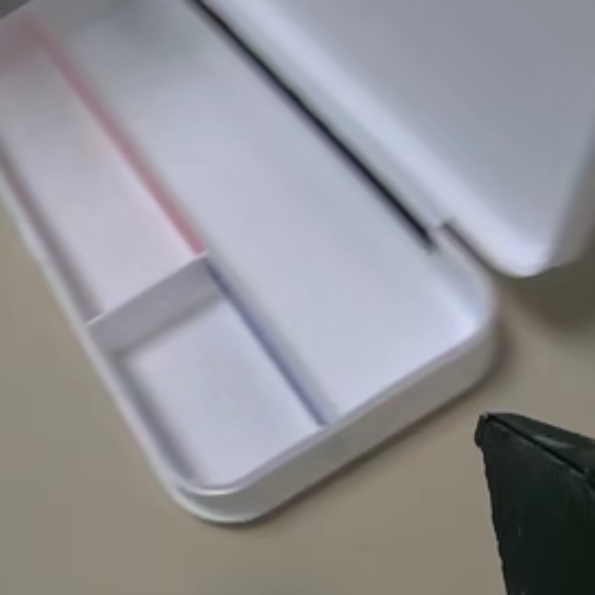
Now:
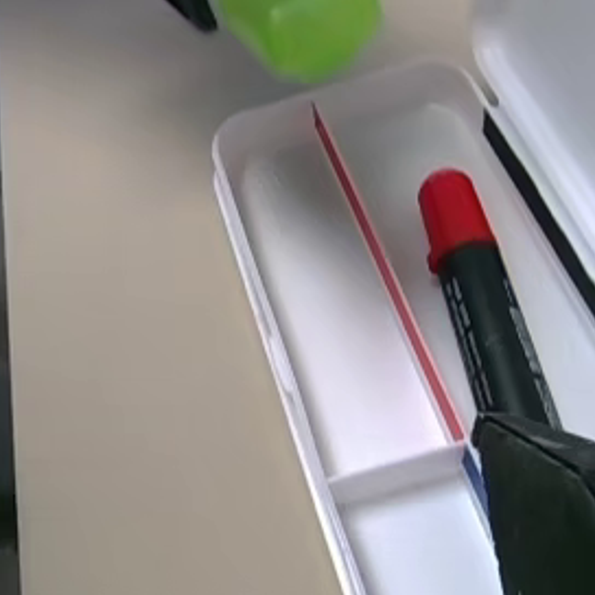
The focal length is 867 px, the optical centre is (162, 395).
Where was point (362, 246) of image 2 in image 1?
[96, 126]
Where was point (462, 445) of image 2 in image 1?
[204, 257]
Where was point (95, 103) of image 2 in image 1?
out of view
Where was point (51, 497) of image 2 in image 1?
out of view
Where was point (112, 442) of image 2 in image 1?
out of view
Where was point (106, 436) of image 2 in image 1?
out of view
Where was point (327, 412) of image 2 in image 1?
[89, 276]
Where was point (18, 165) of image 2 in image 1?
out of view
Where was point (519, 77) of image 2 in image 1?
out of view
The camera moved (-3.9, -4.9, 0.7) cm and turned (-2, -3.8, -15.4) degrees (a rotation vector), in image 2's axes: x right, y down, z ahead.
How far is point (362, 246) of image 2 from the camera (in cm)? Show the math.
Same point in image 1: (96, 126)
Lens distortion: small
Without the rotation = (96, 126) rotated by (2, 3.8, 15.4) degrees = (231, 93)
Parallax in y = 93 - 246 = -153 px
Pixels from centre = 93 - 395 = -302 px
Depth = (focal length * move down - pixels from centre * move ahead) / parallax = (867 * (-4.9) - (-302) * 0.7) / (-153) = (-4248.3 - (-211.4)) / (-153) = -4036.9 / (-153) = 26.4 cm
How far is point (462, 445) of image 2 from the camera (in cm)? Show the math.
Same point in image 1: (204, 257)
Lens distortion: small
Without the rotation = (204, 257) rotated by (2, 3.8, 15.4) degrees = (301, 249)
Parallax in y = 249 - 445 = -196 px
Pixels from centre = 249 - 395 = -146 px
Depth = (focal length * move down - pixels from centre * move ahead) / parallax = (867 * (-4.9) - (-146) * 0.7) / (-196) = (-4248.3 - (-102.2)) / (-196) = -4146.1 / (-196) = 21.2 cm
